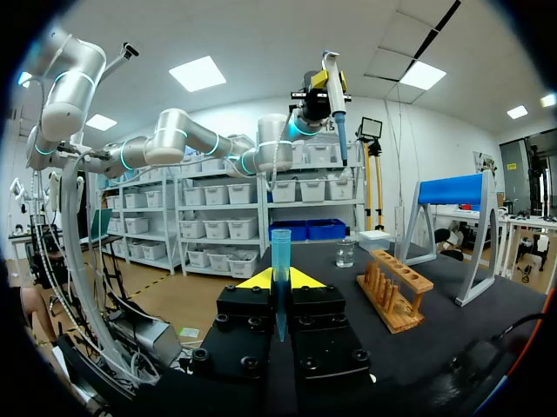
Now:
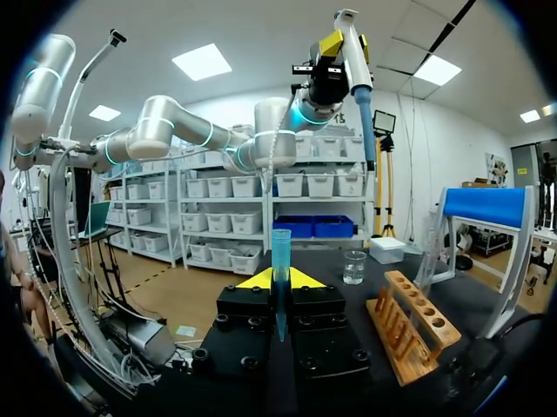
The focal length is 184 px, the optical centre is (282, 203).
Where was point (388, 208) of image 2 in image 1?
[378, 210]
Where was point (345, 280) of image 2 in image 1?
[338, 264]
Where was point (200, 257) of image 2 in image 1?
[199, 263]
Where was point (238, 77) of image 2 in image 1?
[234, 88]
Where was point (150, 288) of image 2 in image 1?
[150, 295]
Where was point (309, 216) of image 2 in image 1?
[303, 221]
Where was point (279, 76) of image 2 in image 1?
[273, 87]
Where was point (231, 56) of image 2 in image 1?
[228, 68]
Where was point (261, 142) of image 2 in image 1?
[265, 150]
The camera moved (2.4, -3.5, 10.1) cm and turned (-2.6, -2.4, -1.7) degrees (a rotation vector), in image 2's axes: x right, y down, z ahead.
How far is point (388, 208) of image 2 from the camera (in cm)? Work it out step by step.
In image 1: (378, 210)
Lens distortion: too large to triangulate
Depth ~ 185.9 cm
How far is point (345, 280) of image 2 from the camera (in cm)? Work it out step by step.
In image 1: (338, 264)
Lens distortion: too large to triangulate
Depth ~ 46.4 cm
